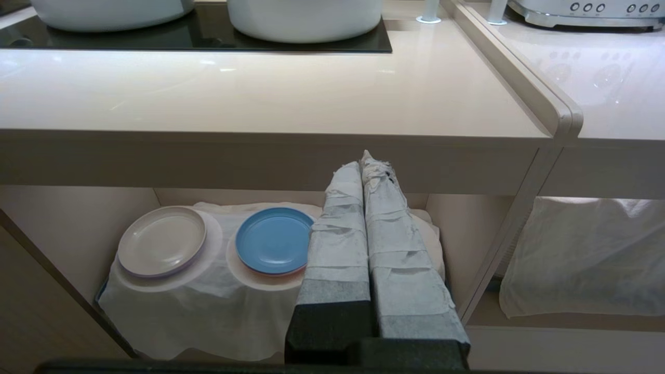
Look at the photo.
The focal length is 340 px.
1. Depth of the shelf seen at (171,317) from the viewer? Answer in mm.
It's roughly 682 millimetres from the lens.
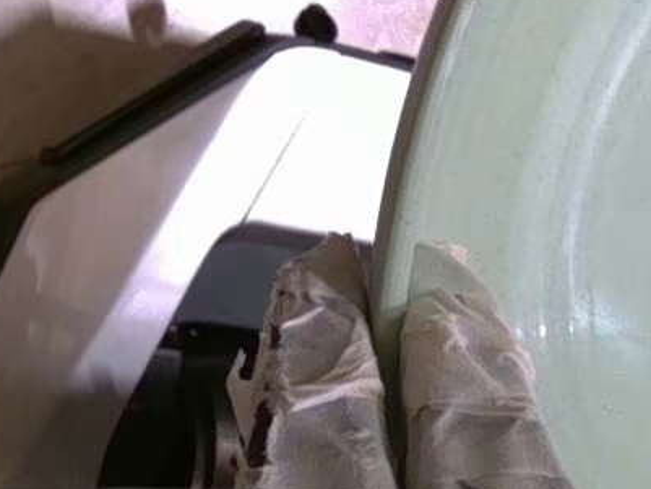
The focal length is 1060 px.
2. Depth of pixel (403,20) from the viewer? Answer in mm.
It's roughly 789 millimetres from the lens.
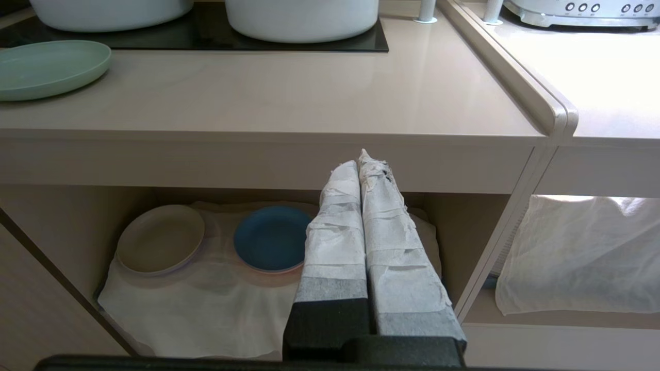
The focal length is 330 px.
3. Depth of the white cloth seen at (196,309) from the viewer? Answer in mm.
It's roughly 685 millimetres from the lens.
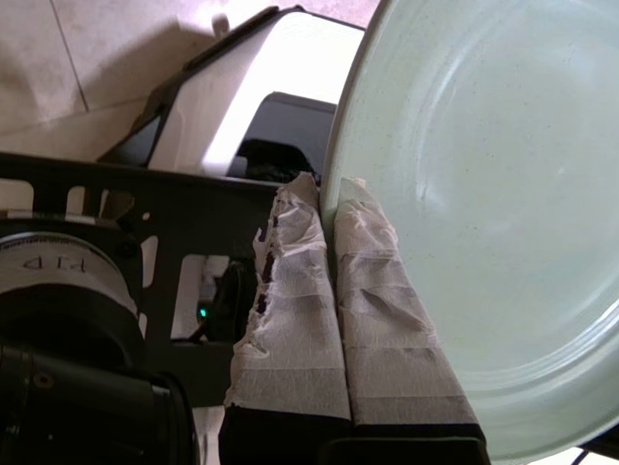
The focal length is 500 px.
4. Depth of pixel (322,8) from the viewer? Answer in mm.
It's roughly 785 millimetres from the lens.
